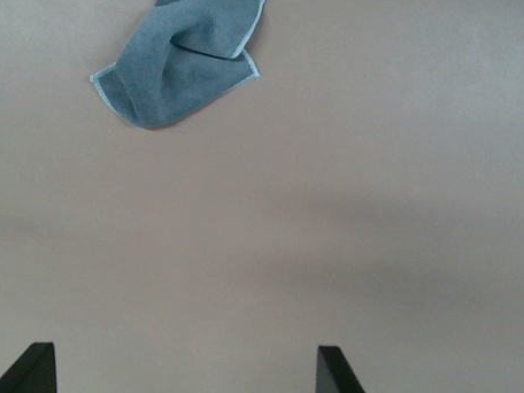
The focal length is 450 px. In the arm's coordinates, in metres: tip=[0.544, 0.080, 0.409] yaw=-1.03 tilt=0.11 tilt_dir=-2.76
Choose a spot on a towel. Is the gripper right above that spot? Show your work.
Towel: pixel (185, 58)
Spot straight below the gripper: (213, 169)
Error right in the picture ≈ -0.030 m
Error up in the picture ≈ 0.135 m
Picture right, in the arm's axes = (cos(yaw), sin(yaw)) = (cos(-1.03), sin(-1.03)) = (0.515, -0.857)
Picture up, in the arm's axes = (-sin(yaw), cos(yaw)) = (0.857, 0.515)
Move = error right × picture right + error up × picture up = -0.030 × (0.515, -0.857) + 0.135 × (0.857, 0.515) = (0.100, 0.095) m
Target = tip + move = (0.544, 0.080) + (0.100, 0.095) = (0.644, 0.175) m
Length of the move = √(0.100² + 0.095²) = 0.138 m
Lined up (within 0.02 m)? 0.138 ≥ 0.02, so no
